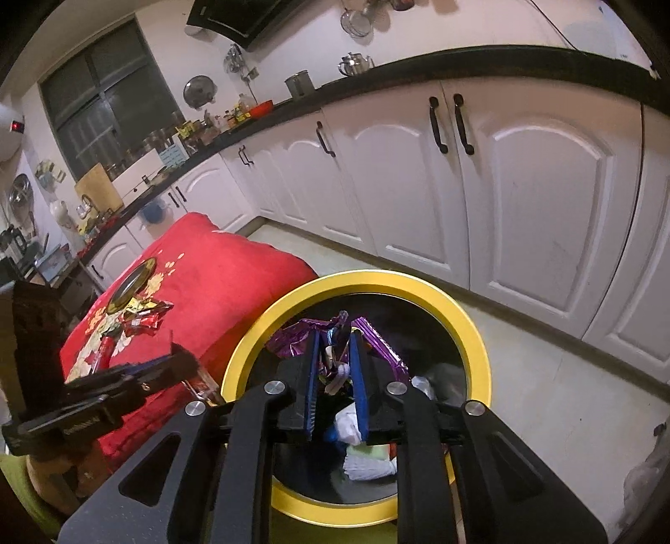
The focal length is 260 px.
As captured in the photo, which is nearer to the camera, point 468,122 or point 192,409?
point 192,409

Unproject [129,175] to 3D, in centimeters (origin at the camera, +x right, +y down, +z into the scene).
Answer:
(-173.4, -84.7, 154.9)

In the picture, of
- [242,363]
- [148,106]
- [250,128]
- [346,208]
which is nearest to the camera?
[242,363]

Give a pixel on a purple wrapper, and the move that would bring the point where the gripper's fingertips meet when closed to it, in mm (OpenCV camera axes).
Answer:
(292,341), offset (-23, 0, 7)

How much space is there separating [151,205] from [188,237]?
1.22 meters

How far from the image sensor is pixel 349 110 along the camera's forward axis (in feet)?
1.88

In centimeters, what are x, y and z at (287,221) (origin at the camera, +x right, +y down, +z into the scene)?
(-27.3, -31.8, 149.4)

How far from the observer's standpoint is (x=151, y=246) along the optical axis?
2.250 feet

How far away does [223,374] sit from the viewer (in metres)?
0.27

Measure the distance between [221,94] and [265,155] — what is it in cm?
142.1

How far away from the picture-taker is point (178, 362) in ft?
0.46

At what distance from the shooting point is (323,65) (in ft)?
3.47

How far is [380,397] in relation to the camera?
76 mm

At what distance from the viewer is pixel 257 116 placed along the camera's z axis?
1.06m

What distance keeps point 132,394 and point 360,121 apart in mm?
688

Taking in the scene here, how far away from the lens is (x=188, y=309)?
0.32 metres

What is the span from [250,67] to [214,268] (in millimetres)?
2006

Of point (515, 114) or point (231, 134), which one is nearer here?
point (515, 114)
